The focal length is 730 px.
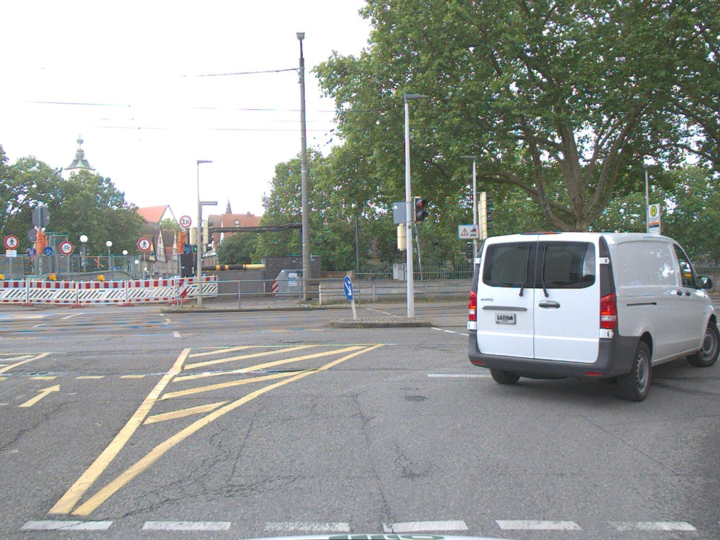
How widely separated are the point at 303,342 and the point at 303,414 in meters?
6.53

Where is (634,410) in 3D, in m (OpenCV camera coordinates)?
(3.01, 1.47, 8.03)

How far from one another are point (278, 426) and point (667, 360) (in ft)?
17.0

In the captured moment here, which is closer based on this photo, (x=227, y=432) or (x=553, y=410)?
(x=227, y=432)

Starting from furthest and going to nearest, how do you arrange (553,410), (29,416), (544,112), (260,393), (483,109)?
(544,112) > (483,109) > (260,393) > (553,410) > (29,416)

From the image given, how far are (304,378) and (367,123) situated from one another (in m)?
23.8

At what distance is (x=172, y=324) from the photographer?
19251 millimetres

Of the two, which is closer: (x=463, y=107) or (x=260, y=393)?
(x=260, y=393)

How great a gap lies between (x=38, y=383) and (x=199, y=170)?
17802 millimetres

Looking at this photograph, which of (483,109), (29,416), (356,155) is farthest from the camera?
(356,155)

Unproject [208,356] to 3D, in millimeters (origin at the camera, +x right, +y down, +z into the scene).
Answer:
(-2561, 1384, 12246)

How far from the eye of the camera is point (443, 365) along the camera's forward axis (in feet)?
36.5

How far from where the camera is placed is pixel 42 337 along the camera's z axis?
16247 millimetres

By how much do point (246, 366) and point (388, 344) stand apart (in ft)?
10.7

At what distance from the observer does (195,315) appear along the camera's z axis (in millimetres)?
22944

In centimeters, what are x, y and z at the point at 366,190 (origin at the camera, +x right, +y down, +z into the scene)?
(32, -369, 3515)

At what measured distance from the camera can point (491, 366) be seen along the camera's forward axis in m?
8.40

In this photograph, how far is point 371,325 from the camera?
16.8 m

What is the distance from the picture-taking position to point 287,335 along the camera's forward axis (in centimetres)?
1541

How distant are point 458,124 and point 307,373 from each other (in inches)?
762

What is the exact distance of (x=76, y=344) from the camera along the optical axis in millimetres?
14553

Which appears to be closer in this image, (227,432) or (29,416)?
(227,432)

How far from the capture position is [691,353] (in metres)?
10.4
